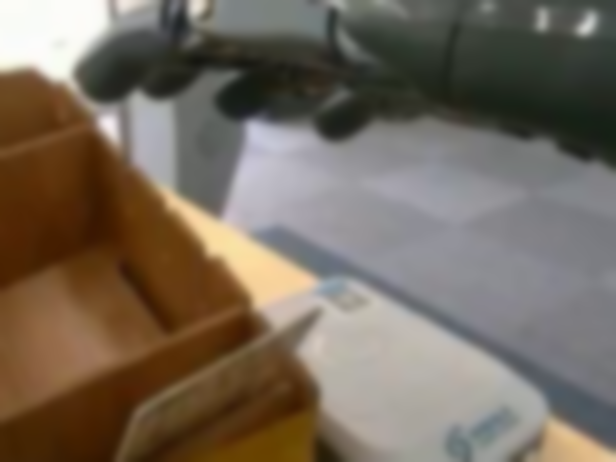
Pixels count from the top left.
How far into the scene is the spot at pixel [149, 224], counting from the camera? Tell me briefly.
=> Roughly 228mm.
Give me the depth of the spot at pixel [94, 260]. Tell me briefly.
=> 251mm, roughly.
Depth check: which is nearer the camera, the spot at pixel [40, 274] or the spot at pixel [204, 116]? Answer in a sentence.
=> The spot at pixel [40, 274] is closest.
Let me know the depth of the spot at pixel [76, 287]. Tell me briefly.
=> Around 239mm.
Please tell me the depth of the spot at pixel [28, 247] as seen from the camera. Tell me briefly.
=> Close to 232mm.
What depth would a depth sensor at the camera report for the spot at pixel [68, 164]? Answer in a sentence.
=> It's roughly 232mm from the lens.
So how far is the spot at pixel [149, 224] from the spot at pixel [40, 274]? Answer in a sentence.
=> It comes to 52mm.
